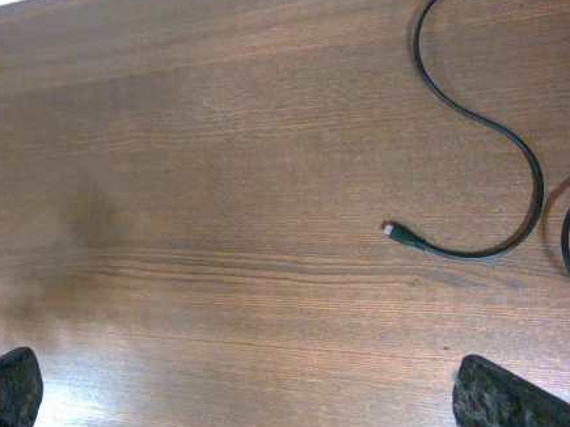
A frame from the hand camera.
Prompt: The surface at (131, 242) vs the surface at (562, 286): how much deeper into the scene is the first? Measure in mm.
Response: About 103 mm.

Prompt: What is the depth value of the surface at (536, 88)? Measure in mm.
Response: About 455 mm.

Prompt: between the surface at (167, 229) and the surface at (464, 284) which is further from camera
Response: The surface at (167, 229).

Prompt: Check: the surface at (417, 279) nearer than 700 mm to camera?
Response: Yes.

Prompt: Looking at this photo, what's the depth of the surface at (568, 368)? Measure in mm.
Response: About 413 mm.

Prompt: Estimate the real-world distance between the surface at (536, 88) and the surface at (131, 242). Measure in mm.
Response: About 486 mm.

